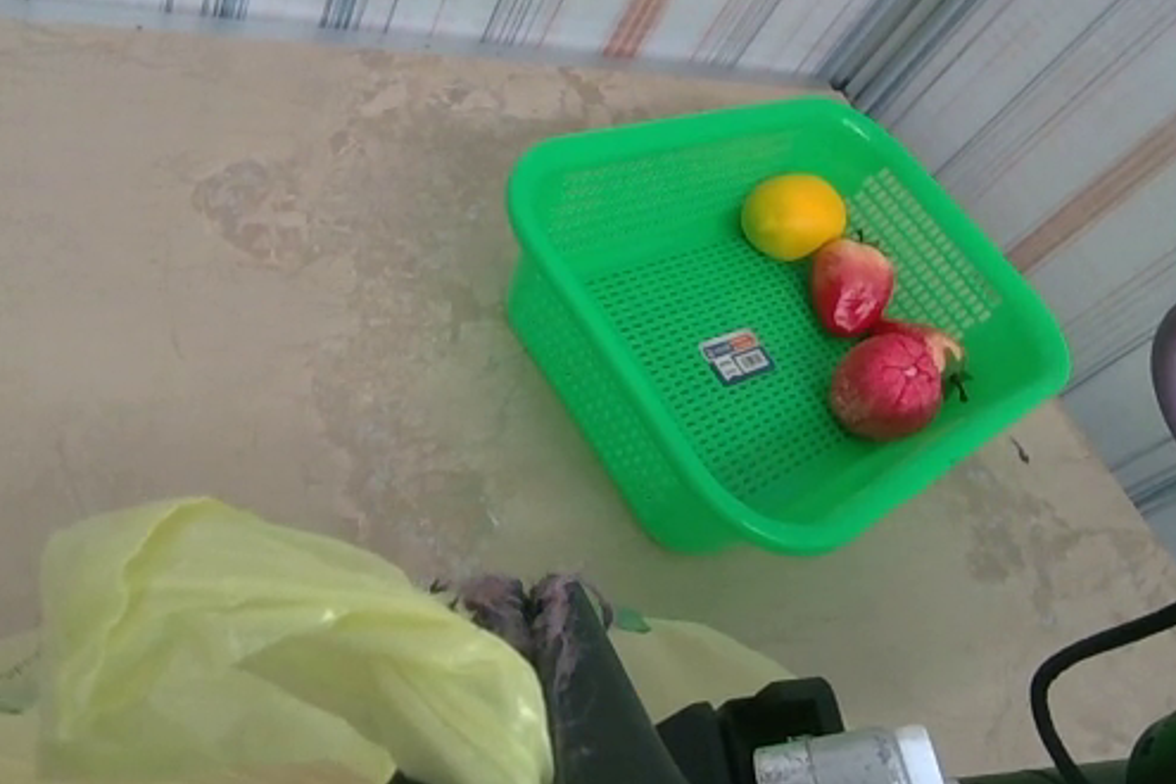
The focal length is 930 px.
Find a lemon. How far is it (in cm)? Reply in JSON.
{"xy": [794, 212], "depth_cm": 67.2}
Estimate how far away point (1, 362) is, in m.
0.426
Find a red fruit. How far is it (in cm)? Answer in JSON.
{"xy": [884, 393], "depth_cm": 58.6}
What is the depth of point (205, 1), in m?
0.641
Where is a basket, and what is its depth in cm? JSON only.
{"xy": [635, 274], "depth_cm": 63.8}
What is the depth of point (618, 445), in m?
0.499
